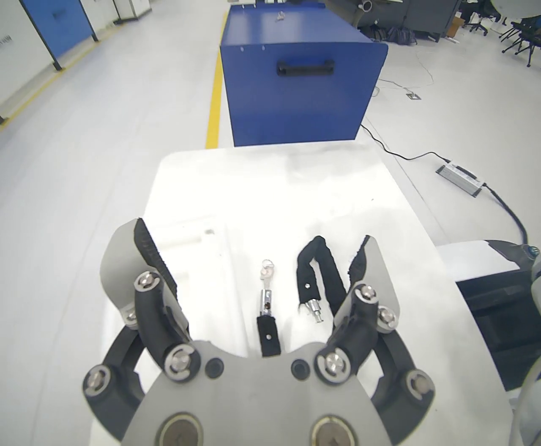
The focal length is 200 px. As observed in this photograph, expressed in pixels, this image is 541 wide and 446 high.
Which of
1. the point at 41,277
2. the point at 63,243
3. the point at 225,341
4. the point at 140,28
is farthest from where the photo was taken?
the point at 140,28

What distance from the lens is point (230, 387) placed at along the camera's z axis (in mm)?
54

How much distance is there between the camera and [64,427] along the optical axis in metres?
0.68

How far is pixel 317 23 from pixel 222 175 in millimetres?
597

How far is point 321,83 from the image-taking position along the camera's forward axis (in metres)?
0.52

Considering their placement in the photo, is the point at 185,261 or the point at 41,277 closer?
the point at 185,261

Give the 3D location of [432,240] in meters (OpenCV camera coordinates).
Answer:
(0.967, 0.076, 1.084)

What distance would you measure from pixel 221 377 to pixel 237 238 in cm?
35.6

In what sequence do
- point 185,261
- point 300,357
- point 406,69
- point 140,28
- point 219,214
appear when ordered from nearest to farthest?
point 300,357, point 185,261, point 219,214, point 406,69, point 140,28

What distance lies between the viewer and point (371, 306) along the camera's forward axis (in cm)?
7.8

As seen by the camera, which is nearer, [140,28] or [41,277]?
[41,277]

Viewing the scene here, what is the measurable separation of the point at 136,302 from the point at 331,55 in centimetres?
63.7

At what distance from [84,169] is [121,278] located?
6.423 feet

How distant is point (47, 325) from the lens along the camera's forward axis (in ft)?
2.94

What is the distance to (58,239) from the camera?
3.780 ft

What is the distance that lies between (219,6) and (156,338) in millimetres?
6578

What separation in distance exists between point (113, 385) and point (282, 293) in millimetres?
304

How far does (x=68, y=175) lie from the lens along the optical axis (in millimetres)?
1457

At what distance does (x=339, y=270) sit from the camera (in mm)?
365

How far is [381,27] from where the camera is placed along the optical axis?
3298 mm

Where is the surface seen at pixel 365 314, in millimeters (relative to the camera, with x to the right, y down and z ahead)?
(40, 34, 75)

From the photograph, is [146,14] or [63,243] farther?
[146,14]

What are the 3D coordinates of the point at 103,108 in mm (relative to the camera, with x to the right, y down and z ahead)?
(-1631, -1233, 2006)
